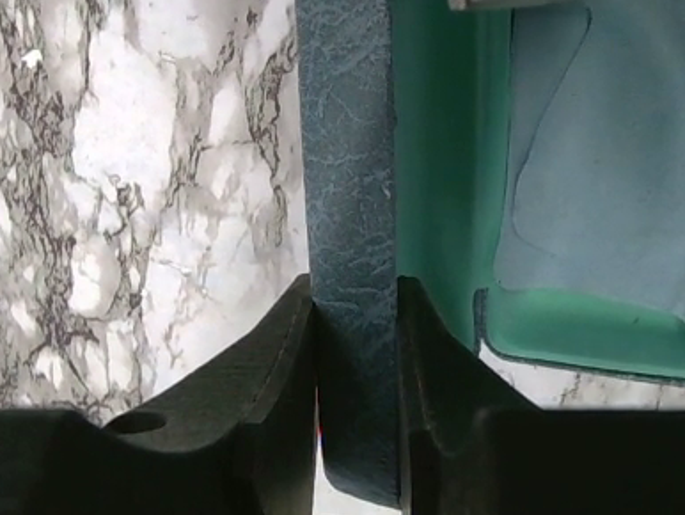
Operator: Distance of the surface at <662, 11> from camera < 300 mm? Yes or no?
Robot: Yes.
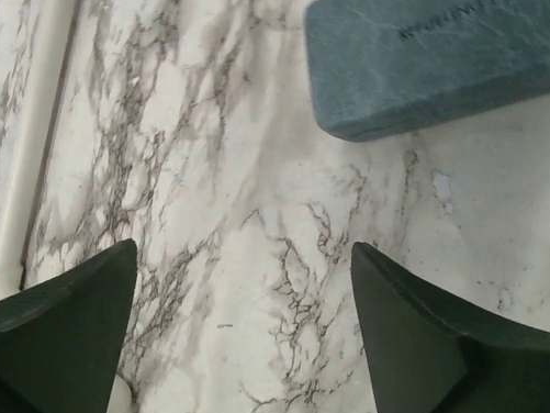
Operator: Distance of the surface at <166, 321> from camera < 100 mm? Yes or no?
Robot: No.
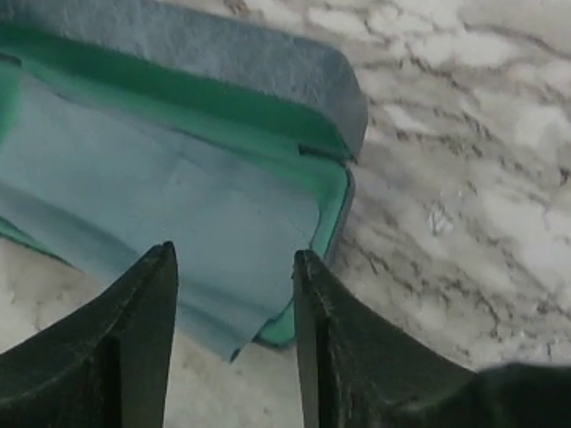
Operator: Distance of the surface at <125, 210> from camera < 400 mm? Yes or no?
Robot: Yes.
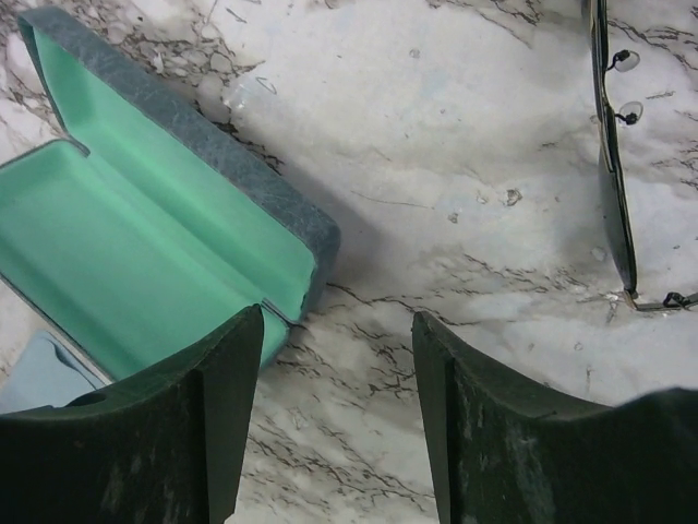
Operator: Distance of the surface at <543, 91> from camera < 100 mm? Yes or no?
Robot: No.
